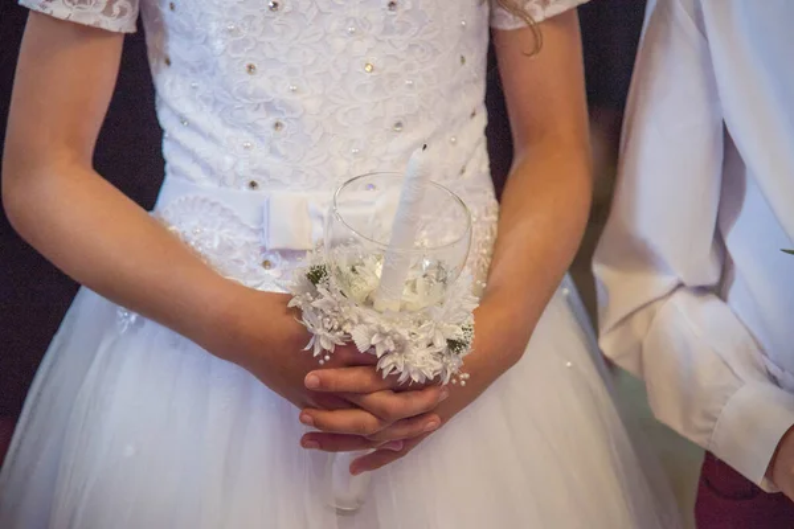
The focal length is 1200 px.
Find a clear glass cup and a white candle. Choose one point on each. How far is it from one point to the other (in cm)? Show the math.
Clear glass cup: at (367, 259), depth ≈ 74.9 cm
White candle: at (404, 232), depth ≈ 71.6 cm
Gap in the image plane ≈ 2.8 cm
Depth gap = 74.9 − 71.6 = 3.3 cm
Total distance = √(gap in the image plane² + depth gap²) = √(2.8² + 3.3²) = 4.3 cm
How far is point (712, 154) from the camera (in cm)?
94.3
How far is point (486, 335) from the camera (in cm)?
87.4
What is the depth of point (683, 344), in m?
0.942
